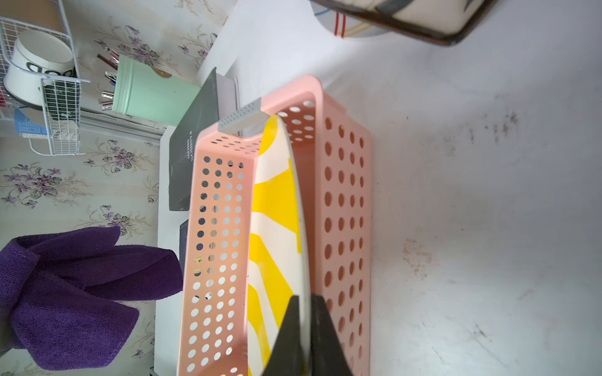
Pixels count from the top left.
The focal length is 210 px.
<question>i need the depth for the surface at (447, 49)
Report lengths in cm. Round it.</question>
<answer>15</answer>
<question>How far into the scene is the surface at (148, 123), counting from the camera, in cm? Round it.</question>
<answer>78</answer>
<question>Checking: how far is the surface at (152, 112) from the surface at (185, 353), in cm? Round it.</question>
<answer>44</answer>
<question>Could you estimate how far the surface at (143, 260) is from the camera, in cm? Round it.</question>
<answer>30</answer>
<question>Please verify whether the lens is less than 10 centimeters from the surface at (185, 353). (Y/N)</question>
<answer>N</answer>
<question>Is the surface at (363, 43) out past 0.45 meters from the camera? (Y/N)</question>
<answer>N</answer>
